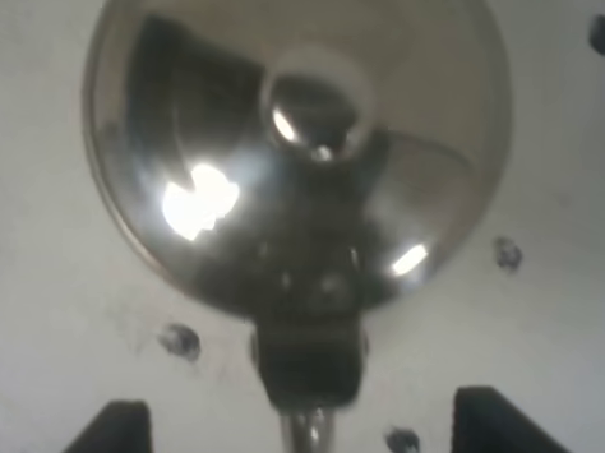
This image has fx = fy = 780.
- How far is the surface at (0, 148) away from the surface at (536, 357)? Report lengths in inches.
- 6.5 in
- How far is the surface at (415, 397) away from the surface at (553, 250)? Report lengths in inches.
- 2.3 in
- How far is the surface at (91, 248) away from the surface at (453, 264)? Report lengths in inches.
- 4.1 in
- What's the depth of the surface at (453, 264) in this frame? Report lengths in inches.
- 9.0 in
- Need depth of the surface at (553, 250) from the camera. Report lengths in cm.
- 23.2 cm
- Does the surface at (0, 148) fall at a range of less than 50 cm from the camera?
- yep
